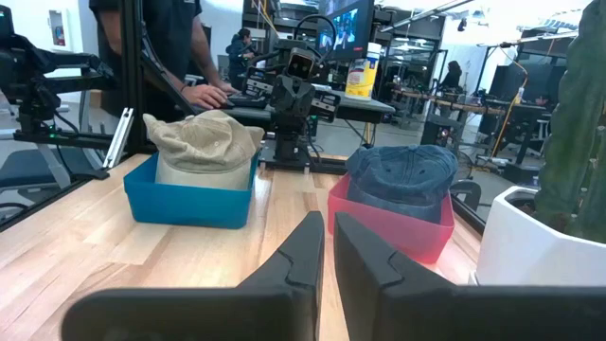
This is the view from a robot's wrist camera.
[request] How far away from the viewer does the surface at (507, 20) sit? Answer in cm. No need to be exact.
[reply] 435cm
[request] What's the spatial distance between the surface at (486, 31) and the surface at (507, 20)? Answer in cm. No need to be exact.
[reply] 28cm
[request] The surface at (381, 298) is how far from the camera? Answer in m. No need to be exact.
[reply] 0.06m
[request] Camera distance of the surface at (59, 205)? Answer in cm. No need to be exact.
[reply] 47cm
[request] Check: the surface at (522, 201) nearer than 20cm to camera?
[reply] no
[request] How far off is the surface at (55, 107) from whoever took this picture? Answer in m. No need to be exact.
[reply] 0.73m
